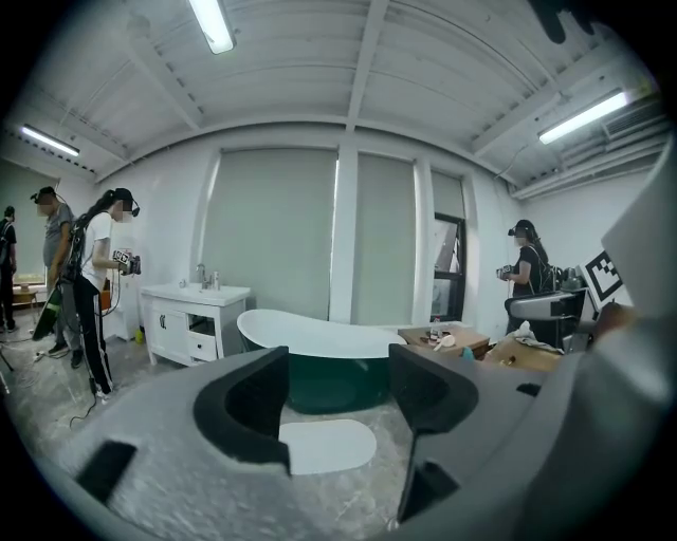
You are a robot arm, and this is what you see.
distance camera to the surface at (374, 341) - 138.0 centimeters.
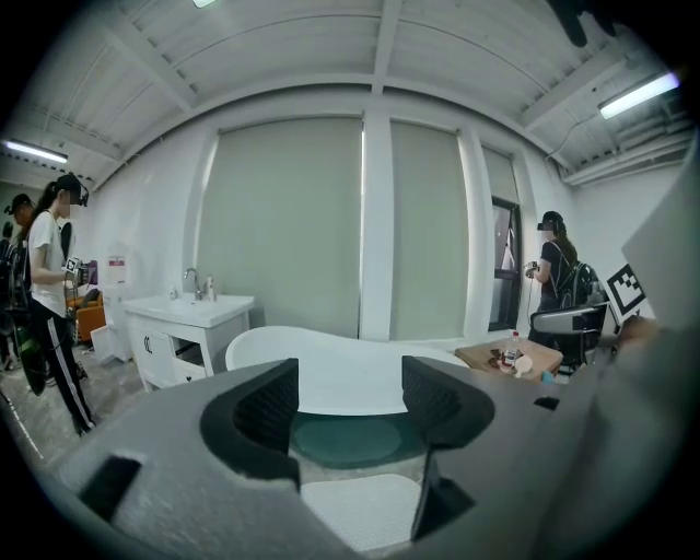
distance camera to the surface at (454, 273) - 134.9 centimeters.
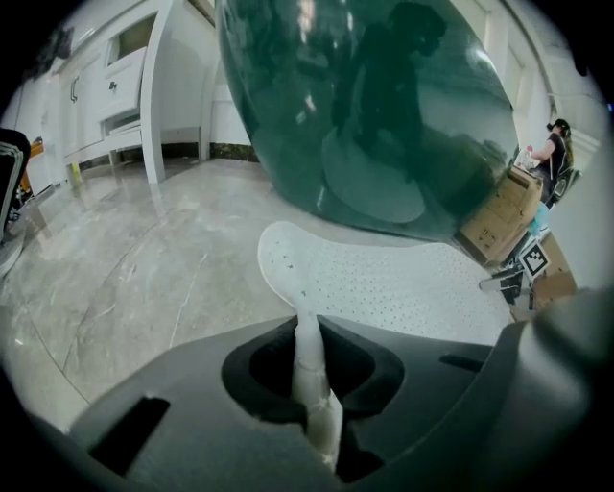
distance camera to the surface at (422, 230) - 41.2 centimeters.
